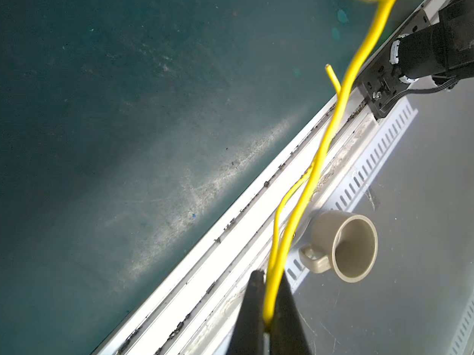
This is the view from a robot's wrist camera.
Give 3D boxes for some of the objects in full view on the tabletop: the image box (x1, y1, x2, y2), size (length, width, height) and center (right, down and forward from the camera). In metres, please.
1. beige mug: [299, 210, 378, 282]; [0.081, 0.067, 0.056]; [0.115, 0.066, 0.301] m

